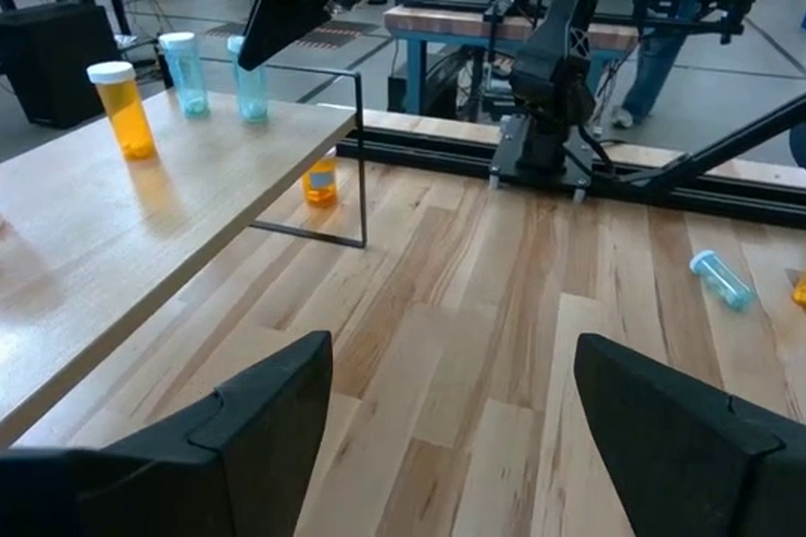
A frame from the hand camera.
Q1. Determine the displacement, expressed in the gripper frame, that brings the fingertips to the white cap near 112,72. (Unit: inches) No need to be exact.
A1. left 8, up 3, forward 9

